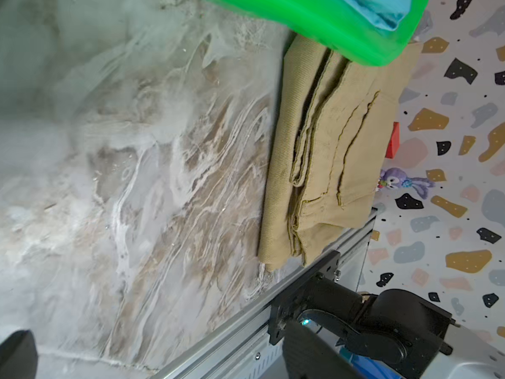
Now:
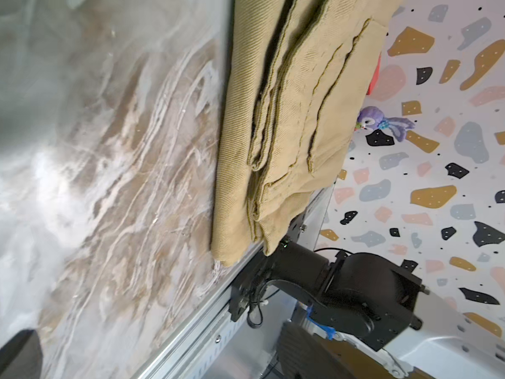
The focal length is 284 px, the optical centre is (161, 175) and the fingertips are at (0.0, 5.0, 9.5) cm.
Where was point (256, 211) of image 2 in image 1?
[295, 223]
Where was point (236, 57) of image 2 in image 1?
[283, 105]
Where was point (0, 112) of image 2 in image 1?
[166, 112]
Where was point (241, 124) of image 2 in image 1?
[285, 150]
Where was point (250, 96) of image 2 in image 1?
[292, 131]
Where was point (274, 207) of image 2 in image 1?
[310, 223]
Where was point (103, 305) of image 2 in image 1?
[185, 262]
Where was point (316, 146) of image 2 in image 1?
[344, 186]
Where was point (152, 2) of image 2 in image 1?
[238, 69]
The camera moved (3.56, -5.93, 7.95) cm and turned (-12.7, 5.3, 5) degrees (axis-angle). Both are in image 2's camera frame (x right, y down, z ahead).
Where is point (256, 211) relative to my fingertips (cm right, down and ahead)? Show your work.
Same point in image 1: (295, 223)
Lens distortion: small
Corrected for the turn = (295, 223) rotated by (12.7, -5.3, -5) degrees = (264, 149)
Parallax in y = 149 − 211 = -62 px
Pixels from centre = 149 − 175 = -26 px
Depth = (focal length × move down − pixels from centre × move ahead) ÷ parallax = (284 × (-5.93) − (-26) × 7.95) ÷ (-62) = (-1684.12 − (-206.7)) ÷ (-62) = -1477.42 ÷ (-62) = 23.8 cm
Right of the camera ≈ 7.9 cm
Down from the camera ≈ 2.8 cm
Offset = (right, down, depth) − fingertips = (7.9, 2.8, 23.8) − (0.0, 5.0, 9.5) = (7.9, -2.2, 14.3) cm
Between the fingers? no
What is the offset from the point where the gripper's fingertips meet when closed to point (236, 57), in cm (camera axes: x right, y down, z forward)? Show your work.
Same point in image 1: (283, 105)
Lens distortion: small
Corrected for the turn = (283, 105) rotated by (12.7, -5.3, -5) degrees = (252, 27)
Parallax in y = 27 − 57 = -30 px
Pixels from centre = 27 − 175 = -148 px
Depth = (focal length × move down − pixels from centre × move ahead) ÷ parallax = (284 × (-5.93) − (-148) × 7.95) ÷ (-30) = (-1684.12 − (-1176.6)) ÷ (-30) = -507.52 ÷ (-30) = 16.9 cm
Right of the camera ≈ 4.5 cm
Down from the camera ≈ -6.6 cm
Offset = (right, down, depth) − fingertips = (4.5, -6.6, 16.9) − (0.0, 5.0, 9.5) = (4.5, -11.6, 7.4) cm
Between the fingers? no
